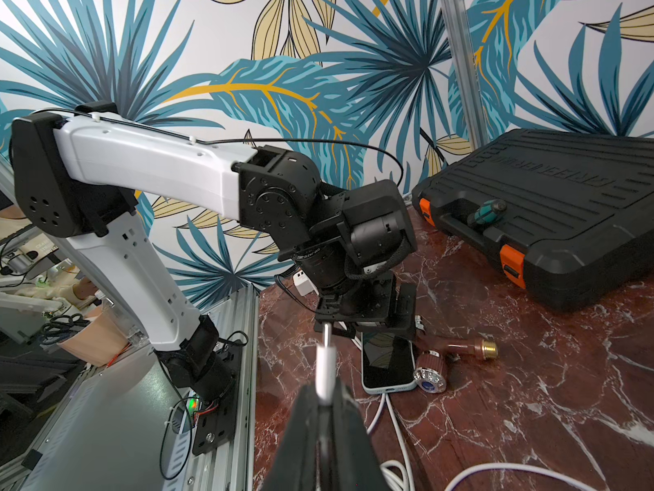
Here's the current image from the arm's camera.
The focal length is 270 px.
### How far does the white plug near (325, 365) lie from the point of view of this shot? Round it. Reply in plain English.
Estimated at 9 cm.

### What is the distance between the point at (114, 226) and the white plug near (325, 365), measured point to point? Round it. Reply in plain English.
Just about 35 cm.

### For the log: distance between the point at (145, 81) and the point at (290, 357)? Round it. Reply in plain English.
Estimated: 59 cm.

